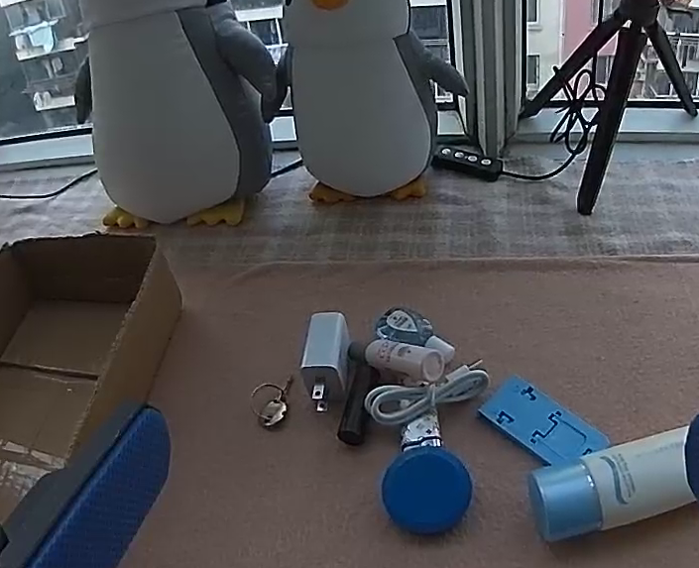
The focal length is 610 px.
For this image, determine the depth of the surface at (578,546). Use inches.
Roughly 11.5 in.
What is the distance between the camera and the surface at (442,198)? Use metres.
The camera is 0.535 m from the surface at (442,198).
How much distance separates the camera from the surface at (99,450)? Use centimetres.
Estimated at 9.5 cm.
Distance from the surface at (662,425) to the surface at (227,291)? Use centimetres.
Roughly 33.3 cm in a straight line.
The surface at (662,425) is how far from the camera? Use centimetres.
I'd estimate 33.3 cm.
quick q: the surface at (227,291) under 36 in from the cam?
Yep
